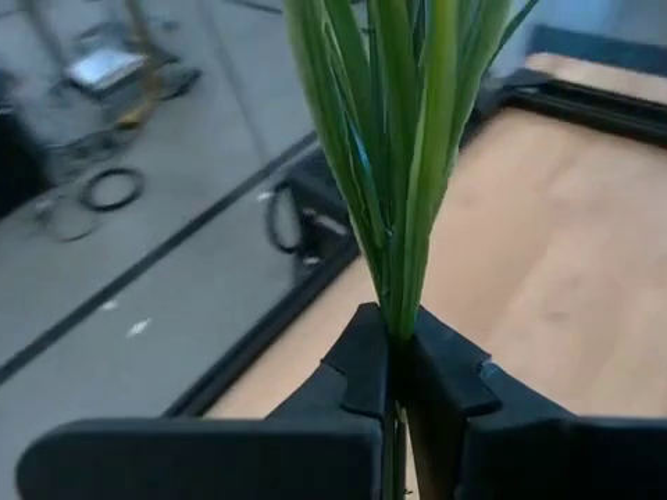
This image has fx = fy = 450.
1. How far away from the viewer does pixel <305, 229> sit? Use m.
1.197
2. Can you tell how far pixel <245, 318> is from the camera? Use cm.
154.2
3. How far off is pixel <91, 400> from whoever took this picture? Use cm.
141.5
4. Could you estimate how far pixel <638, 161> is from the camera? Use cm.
53.5
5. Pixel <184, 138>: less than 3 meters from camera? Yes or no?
Yes.
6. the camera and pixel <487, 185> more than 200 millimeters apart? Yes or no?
Yes.
